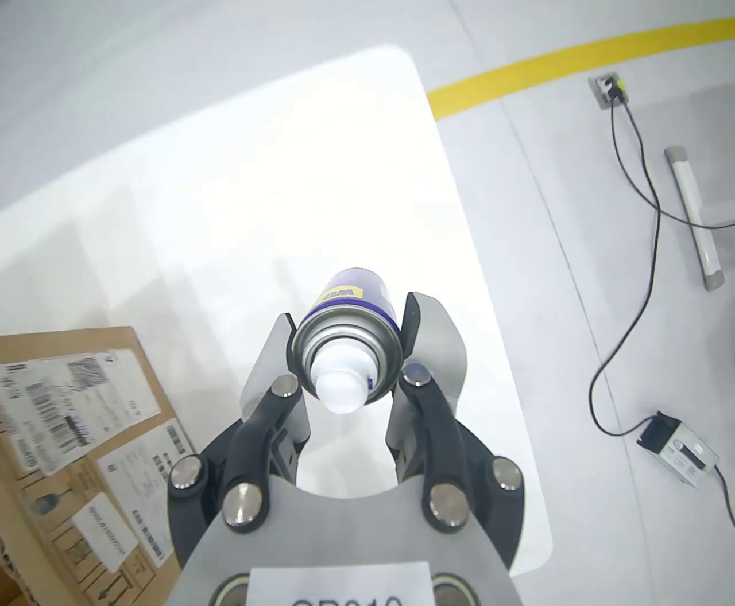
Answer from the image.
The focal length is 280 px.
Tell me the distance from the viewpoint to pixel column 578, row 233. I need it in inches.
33.4 in
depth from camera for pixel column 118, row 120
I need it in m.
0.902 m
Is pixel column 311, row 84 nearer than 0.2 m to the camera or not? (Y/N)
N
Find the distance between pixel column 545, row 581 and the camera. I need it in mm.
816 mm
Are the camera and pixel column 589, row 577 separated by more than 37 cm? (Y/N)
Y
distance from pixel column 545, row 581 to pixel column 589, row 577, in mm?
155 mm
